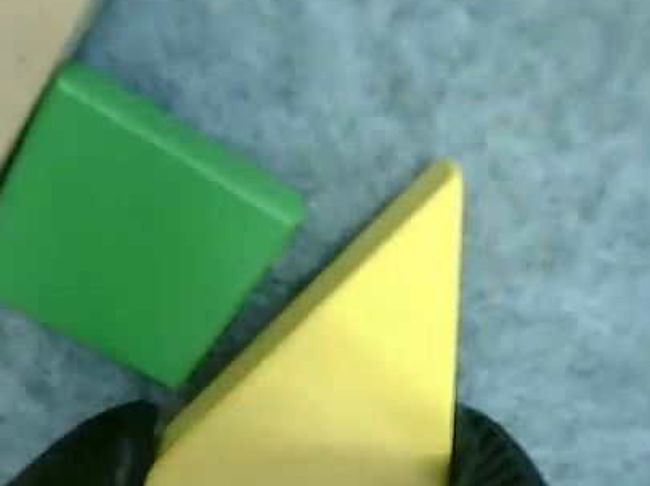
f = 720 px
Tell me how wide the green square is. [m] Approx. 0.03 m.
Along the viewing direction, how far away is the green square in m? Approx. 0.09 m.
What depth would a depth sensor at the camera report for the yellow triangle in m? Approx. 0.10 m.
